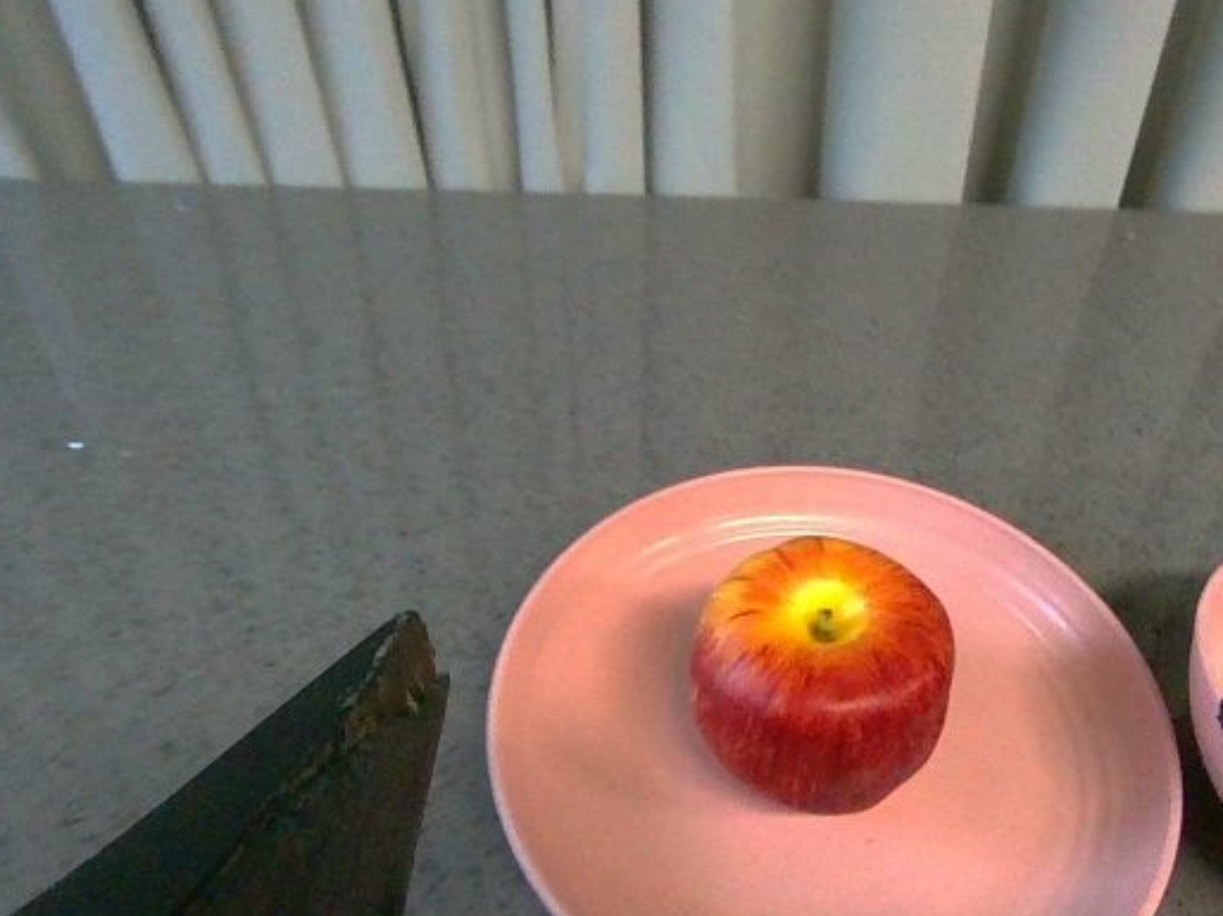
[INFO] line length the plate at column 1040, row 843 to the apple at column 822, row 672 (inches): 3.5
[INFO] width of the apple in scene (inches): 2.6
